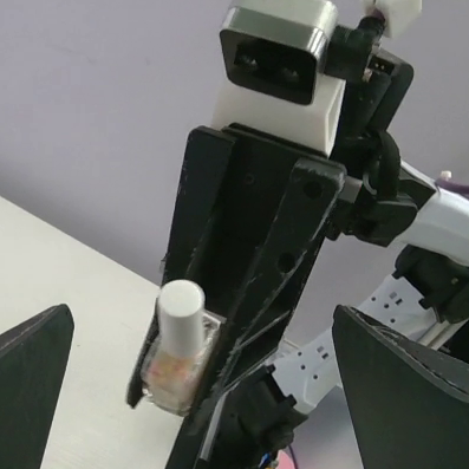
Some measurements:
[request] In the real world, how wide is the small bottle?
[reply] 20 mm
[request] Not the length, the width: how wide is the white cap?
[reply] 15 mm
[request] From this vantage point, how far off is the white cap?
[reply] 157 mm
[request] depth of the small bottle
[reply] 175 mm
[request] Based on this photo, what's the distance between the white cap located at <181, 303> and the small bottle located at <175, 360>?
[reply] 30 mm
